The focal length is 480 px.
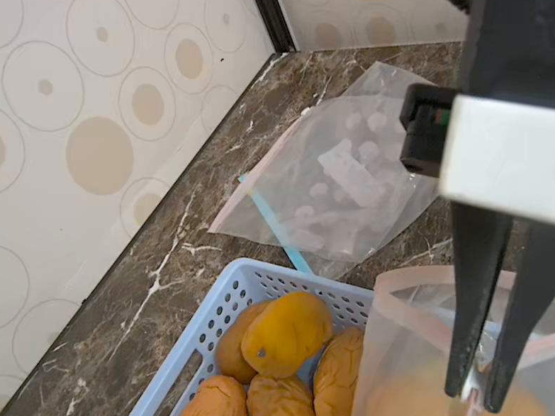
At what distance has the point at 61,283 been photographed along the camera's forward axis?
0.693m

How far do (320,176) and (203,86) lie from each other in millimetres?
324

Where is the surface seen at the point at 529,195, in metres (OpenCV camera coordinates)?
(0.050, -0.002, 0.091)

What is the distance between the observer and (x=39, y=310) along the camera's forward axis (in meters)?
0.671

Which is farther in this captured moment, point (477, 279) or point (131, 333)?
point (131, 333)

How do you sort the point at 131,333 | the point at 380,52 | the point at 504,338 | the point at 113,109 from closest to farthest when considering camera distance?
1. the point at 504,338
2. the point at 131,333
3. the point at 113,109
4. the point at 380,52

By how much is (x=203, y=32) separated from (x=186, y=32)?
0.036 metres

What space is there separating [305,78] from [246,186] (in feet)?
0.811

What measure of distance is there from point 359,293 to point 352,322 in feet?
0.160

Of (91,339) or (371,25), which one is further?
(371,25)

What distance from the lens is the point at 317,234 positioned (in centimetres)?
56.9

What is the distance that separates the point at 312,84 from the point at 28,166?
0.436 m

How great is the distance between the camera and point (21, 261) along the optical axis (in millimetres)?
652

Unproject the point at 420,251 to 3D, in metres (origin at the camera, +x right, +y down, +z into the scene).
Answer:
(0.157, 0.045, 0.501)

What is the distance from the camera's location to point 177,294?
613 millimetres

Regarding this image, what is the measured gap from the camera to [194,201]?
0.730 meters

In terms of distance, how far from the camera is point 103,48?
2.351 ft

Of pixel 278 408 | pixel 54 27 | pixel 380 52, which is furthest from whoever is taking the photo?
pixel 380 52

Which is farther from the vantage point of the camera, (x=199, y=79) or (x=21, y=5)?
(x=199, y=79)

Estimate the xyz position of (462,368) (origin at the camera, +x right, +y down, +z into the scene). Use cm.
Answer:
(7.0, 5.7, 16.9)

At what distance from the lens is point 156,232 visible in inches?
28.31

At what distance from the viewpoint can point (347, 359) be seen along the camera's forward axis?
1.287ft

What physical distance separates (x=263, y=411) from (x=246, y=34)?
706 mm
